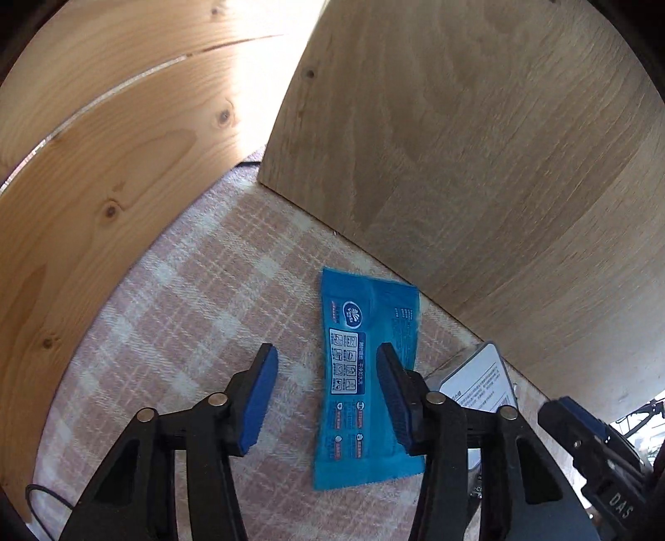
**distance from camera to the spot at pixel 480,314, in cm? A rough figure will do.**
Roughly 14 cm

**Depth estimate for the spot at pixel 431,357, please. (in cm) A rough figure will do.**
Roughly 14 cm

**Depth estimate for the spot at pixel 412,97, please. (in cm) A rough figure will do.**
Roughly 8 cm

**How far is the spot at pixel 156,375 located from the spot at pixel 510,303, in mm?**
Roughly 195 mm

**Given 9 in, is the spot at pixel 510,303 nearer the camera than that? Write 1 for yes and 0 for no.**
1

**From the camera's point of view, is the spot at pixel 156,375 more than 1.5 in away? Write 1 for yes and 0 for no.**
1

